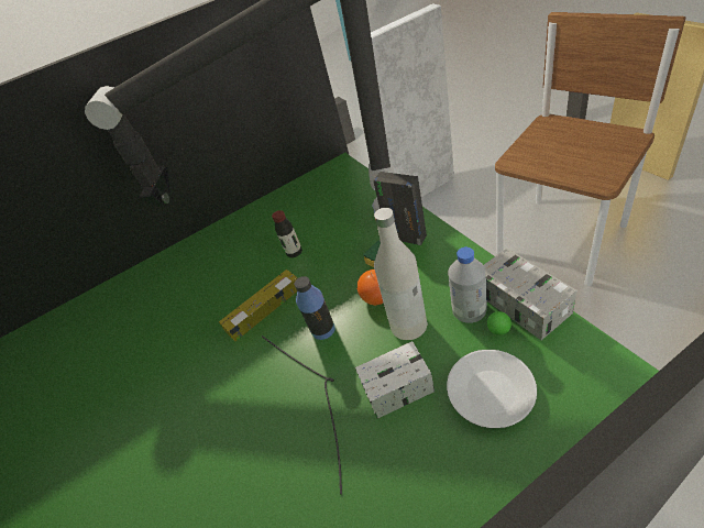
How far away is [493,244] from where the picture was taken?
6.739 feet

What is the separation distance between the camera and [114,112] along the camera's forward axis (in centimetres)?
94.0

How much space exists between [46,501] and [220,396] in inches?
13.75

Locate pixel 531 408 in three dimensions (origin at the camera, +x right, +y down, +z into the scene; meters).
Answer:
(0.296, 0.237, 0.742)

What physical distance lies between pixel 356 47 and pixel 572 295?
0.623m

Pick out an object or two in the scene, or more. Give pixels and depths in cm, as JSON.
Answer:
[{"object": "bottle", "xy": [314, 309], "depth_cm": 89.9}, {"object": "box", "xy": [403, 205], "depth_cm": 102.6}]

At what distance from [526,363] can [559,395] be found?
78 mm

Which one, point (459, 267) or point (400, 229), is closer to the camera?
point (459, 267)

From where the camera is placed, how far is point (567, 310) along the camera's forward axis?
2.780ft

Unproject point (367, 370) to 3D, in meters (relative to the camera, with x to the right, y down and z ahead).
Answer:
(0.030, 0.189, 0.813)

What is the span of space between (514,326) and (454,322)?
11.4cm

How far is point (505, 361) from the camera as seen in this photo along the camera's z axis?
81.9 cm

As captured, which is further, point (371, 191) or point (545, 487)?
point (371, 191)

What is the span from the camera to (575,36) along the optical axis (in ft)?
5.222

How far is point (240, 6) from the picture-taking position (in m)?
1.090

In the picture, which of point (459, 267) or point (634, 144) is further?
point (634, 144)

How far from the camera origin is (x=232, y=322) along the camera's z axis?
39.62 inches

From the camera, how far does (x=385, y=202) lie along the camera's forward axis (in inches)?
41.30
